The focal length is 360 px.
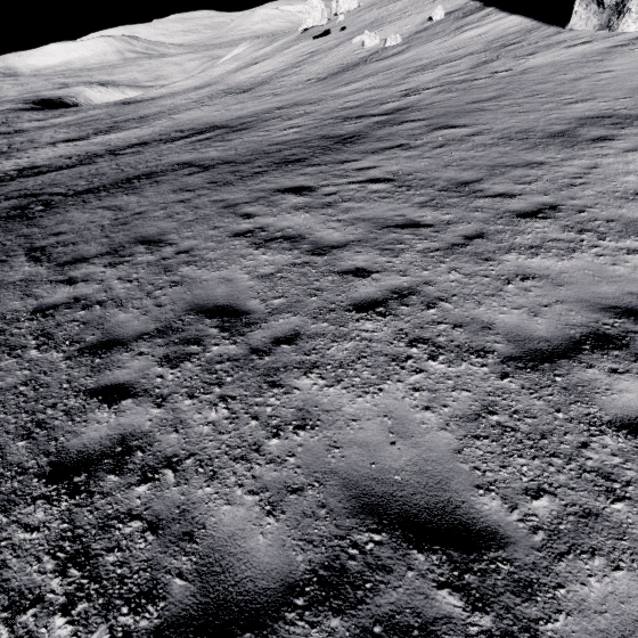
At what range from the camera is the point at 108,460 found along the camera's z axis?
12.0 ft

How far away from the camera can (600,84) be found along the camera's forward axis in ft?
43.2

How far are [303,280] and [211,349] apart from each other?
2059mm

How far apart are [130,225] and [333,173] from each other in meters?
5.94

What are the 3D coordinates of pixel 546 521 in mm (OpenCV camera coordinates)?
(1790, 1604, 2972)

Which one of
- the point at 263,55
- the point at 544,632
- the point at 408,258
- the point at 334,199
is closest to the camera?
the point at 544,632

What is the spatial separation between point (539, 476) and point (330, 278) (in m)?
3.98

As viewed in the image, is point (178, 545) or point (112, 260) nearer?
point (178, 545)

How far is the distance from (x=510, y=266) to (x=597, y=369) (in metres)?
2.25

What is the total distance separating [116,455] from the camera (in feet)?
12.1

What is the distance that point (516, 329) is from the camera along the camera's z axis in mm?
4779

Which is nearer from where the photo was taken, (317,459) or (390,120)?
(317,459)

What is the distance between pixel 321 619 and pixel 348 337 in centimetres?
302

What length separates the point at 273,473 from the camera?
344 centimetres

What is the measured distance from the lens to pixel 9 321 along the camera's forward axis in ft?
20.2

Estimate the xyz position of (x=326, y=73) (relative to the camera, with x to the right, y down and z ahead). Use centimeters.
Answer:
(60, -2393, 3588)

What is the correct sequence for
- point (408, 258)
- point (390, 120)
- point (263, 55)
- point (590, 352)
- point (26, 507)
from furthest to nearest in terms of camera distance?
point (263, 55) → point (390, 120) → point (408, 258) → point (590, 352) → point (26, 507)

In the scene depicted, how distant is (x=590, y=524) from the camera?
2.93 metres

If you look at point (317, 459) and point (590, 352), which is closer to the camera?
point (317, 459)

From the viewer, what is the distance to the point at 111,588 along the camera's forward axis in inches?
108

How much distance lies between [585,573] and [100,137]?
152 feet

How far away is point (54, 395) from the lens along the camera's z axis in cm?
453

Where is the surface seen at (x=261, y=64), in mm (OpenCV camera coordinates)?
(-9186, -39847, 57084)
